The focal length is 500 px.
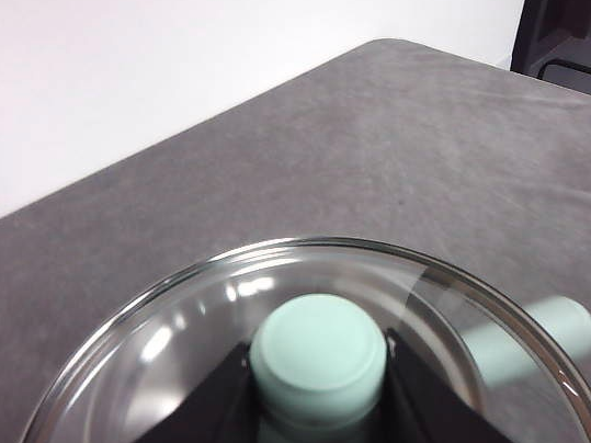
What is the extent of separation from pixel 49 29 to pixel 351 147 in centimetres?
33.0

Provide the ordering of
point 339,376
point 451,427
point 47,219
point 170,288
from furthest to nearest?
1. point 47,219
2. point 170,288
3. point 339,376
4. point 451,427

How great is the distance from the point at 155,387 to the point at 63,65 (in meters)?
0.434

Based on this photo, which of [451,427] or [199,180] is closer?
[451,427]

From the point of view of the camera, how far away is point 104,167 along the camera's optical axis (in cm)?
58.1

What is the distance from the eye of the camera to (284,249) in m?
0.186

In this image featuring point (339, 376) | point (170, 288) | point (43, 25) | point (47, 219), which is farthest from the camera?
point (47, 219)

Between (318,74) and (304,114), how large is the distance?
0.127m

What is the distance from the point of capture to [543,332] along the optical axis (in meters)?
0.153

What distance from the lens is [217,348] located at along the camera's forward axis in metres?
0.172

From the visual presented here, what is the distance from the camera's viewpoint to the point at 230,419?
8.5 centimetres

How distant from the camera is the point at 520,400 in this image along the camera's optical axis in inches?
13.49

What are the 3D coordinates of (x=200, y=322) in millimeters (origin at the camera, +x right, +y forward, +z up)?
(-33, 175, -35)

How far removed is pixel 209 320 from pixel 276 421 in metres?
0.078

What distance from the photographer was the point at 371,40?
849mm

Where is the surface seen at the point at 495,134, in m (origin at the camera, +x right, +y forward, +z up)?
(0.248, 0.612, 0.109)

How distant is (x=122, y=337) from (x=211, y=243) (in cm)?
31.2

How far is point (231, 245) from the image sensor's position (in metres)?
0.475

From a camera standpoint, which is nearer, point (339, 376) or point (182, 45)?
point (339, 376)

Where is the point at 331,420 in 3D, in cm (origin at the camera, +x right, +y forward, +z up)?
(0.7, 9.8, -3.9)

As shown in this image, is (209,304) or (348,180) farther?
(348,180)

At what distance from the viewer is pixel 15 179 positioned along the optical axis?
1.688ft

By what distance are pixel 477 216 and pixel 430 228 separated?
0.054 meters
